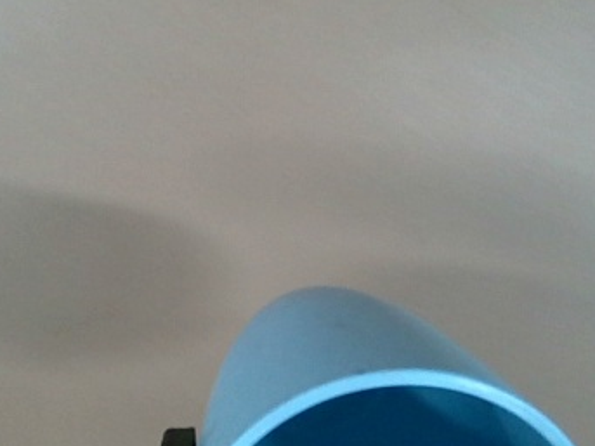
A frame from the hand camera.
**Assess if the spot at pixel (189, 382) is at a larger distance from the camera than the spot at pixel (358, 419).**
Yes

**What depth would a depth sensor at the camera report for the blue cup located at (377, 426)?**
21.5 centimetres

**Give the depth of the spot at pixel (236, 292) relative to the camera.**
30.7 centimetres

